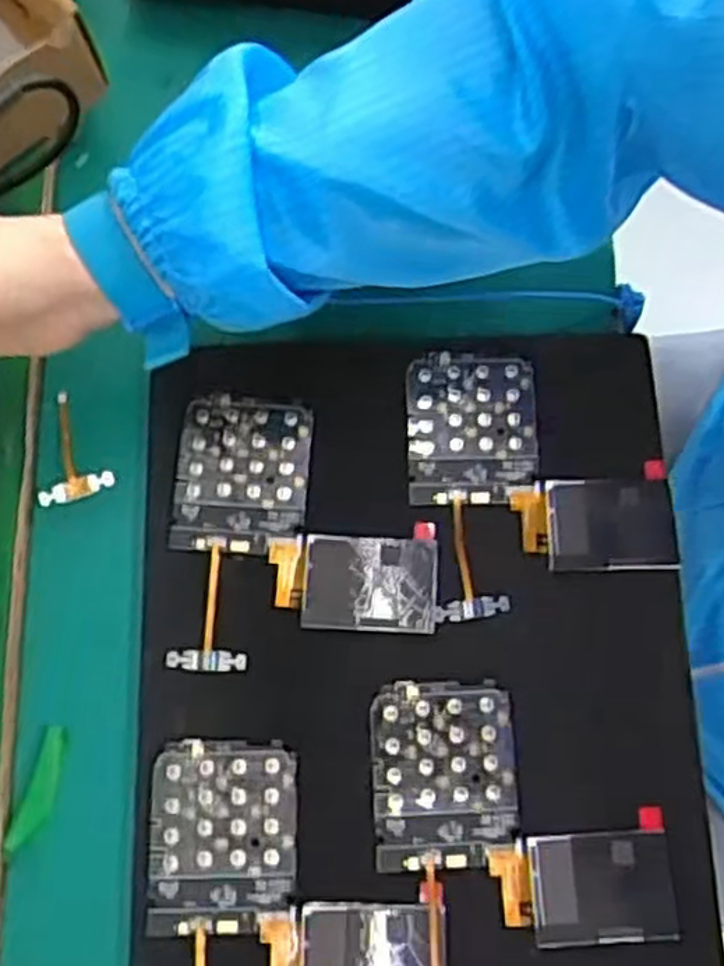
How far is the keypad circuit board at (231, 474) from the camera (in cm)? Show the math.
Edges: (243, 397), (243, 555)
Actual span ≈ 7.5 cm
Span in the image = 555 − 397 = 158 px
Focal length ≈ 940 px
Distance from the camera = focal length × actual span / span in the image = 940 × 7.5 / 158 = 44.6 cm
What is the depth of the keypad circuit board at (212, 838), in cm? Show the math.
Edges: (221, 741), (221, 935)
Actual span ≈ 8.3 cm
Span in the image = 935 − 741 = 194 px
Distance from the camera = focal length × actual span / span in the image = 940 × 8.3 / 194 = 40.2 cm
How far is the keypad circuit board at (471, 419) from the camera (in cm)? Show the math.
Edges: (471, 353), (471, 505)
Actual span ≈ 7.4 cm
Span in the image = 505 − 353 = 152 px
Distance from the camera = focal length × actual span / span in the image = 940 × 7.4 / 152 = 45.8 cm
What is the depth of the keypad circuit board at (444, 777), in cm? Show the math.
Edges: (445, 681), (445, 869)
Actual span ≈ 8.2 cm
Span in the image = 869 − 681 = 188 px
Distance from the camera = focal length × actual span / span in the image = 940 × 8.2 / 188 = 41.0 cm
